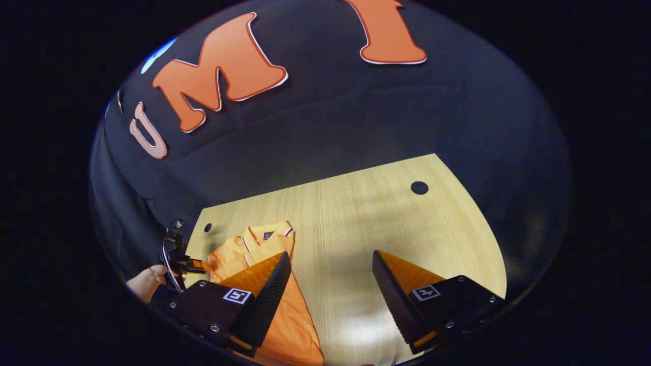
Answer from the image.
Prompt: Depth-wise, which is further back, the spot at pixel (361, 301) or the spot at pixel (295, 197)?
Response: The spot at pixel (295, 197).

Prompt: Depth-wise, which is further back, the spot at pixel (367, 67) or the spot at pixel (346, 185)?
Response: The spot at pixel (346, 185).

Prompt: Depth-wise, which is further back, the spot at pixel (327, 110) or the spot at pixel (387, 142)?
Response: The spot at pixel (387, 142).

